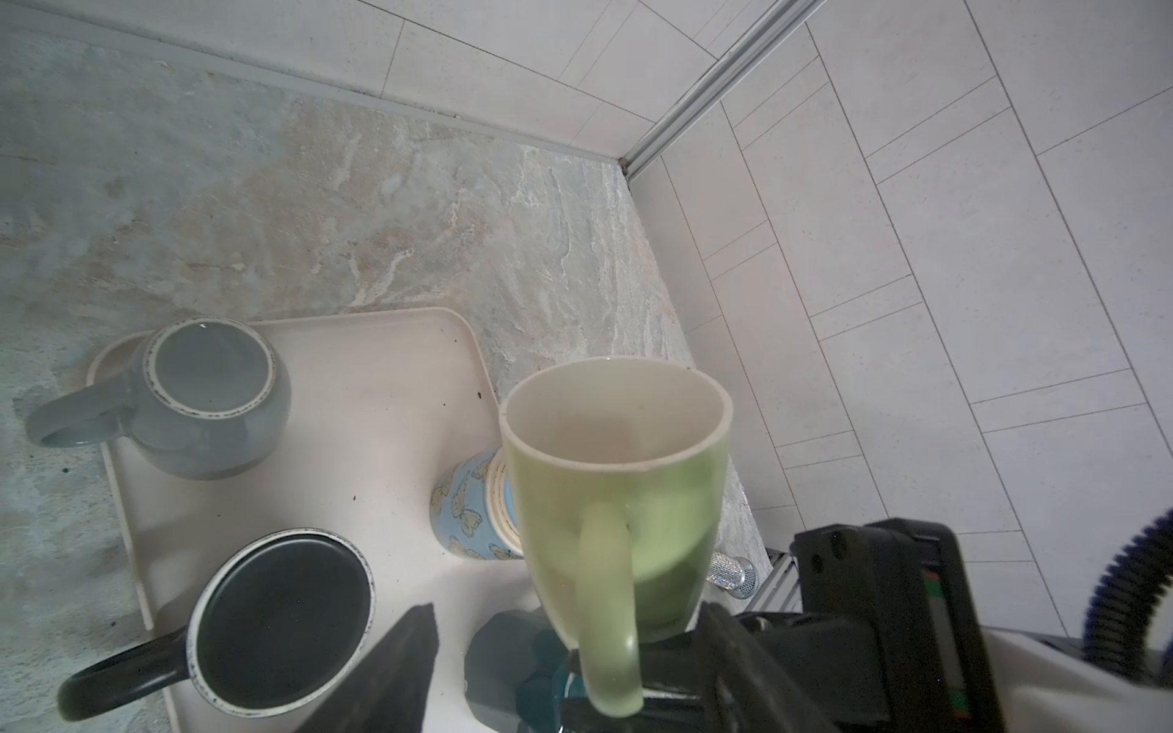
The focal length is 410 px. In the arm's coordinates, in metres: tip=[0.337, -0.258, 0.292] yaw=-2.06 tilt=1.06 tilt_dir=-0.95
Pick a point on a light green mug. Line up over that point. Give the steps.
Light green mug: at (616, 483)
Where the gripper would land: (562, 626)
Gap right in the image ≈ 0.014 m
Gap up in the image ≈ 0.031 m
Image right, in the arm's axes = (cos(yaw), sin(yaw)) = (cos(-2.06), sin(-2.06)) = (-0.470, -0.883)
Image up, in the arm's axes = (-sin(yaw), cos(yaw)) = (0.883, -0.470)
Move = gap right × image right + gap up × image up = 0.014 × (-0.470, -0.883) + 0.031 × (0.883, -0.470) = (0.021, -0.027) m
Goal = tip + move = (0.337, -0.258) + (0.021, -0.027) = (0.358, -0.285) m
Distance to move = √(0.021² + (-0.027)²) = 0.034 m
Already lined up (within 0.02 m)? 0.034 ≥ 0.02, so no
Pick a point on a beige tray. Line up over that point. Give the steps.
Beige tray: at (355, 393)
Where the gripper would land: (562, 626)
Gap right in the image ≈ -0.007 m
Gap up in the image ≈ 0.152 m
Image right, in the arm's axes = (cos(yaw), sin(yaw)) = (cos(-2.06), sin(-2.06)) = (-0.470, -0.883)
Image up, in the arm's axes = (-sin(yaw), cos(yaw)) = (0.883, -0.470)
Move = gap right × image right + gap up × image up = -0.007 × (-0.470, -0.883) + 0.152 × (0.883, -0.470) = (0.138, -0.065) m
Goal = tip + move = (0.337, -0.258) + (0.138, -0.065) = (0.475, -0.323) m
Distance to move = √(0.138² + (-0.065)²) = 0.153 m
Already lined up (within 0.02 m)? 0.153 ≥ 0.02, so no
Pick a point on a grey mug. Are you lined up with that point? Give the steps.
Grey mug: at (209, 393)
Where the gripper would land: (562, 626)
Gap right in the image ≈ -0.089 m
Gap up in the image ≈ 0.095 m
Image right, in the arm's axes = (cos(yaw), sin(yaw)) = (cos(-2.06), sin(-2.06)) = (-0.470, -0.883)
Image up, in the arm's axes = (-sin(yaw), cos(yaw)) = (0.883, -0.470)
Move = gap right × image right + gap up × image up = -0.089 × (-0.470, -0.883) + 0.095 × (0.883, -0.470) = (0.126, 0.034) m
Goal = tip + move = (0.337, -0.258) + (0.126, 0.034) = (0.463, -0.224) m
Distance to move = √(0.126² + 0.034²) = 0.131 m
Lined up (within 0.02 m)? 0.131 ≥ 0.02, so no
